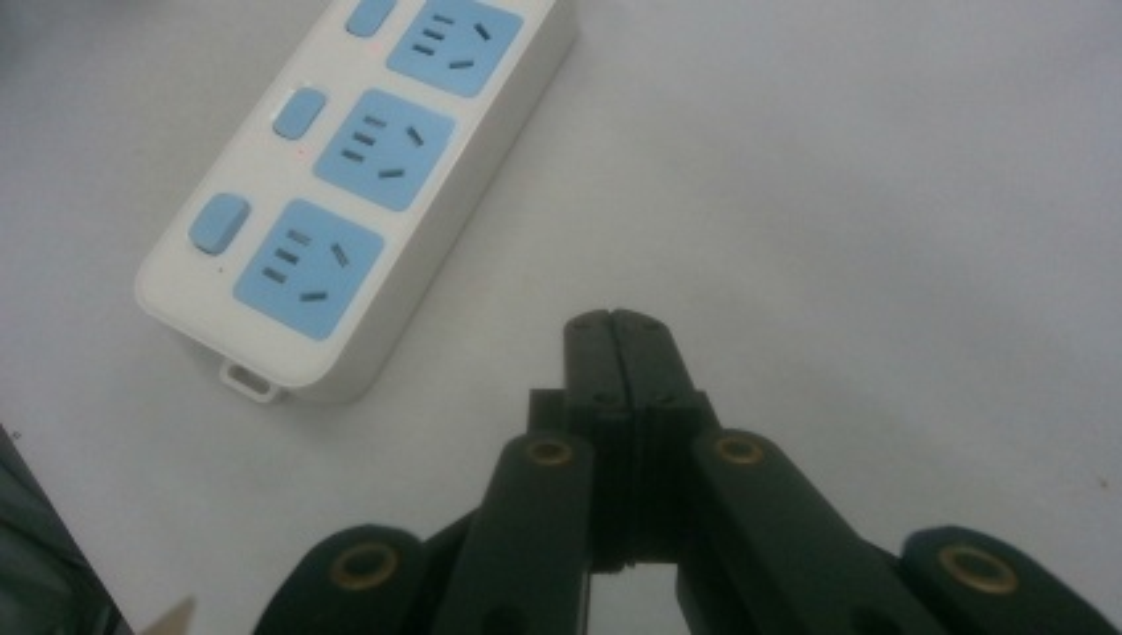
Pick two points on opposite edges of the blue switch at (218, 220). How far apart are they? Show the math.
Real size ≈ 1.7 cm
Endpoints: (201, 247), (235, 196)
Size in pixels = √((235 - 201)² + (247 - 196)²) = 61 px
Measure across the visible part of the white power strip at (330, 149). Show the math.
Real size ≈ 7.3 cm
Endpoints: (261, 106), (458, 229)
Size in pixels = √((458 - 261)² + (229 - 106)²) = 232 px
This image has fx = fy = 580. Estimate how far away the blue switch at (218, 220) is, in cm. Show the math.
Distance from the camera = focal length · real size / size in pixels = 580 · 1.7 / 61 = 16.2 cm
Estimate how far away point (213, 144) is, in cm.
21.3
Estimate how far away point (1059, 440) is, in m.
0.161
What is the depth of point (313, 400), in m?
0.164
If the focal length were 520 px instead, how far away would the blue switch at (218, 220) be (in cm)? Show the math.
Distance from the camera = focal length · real size / size in pixels = 520 · 1.7 / 61 = 14.5 cm
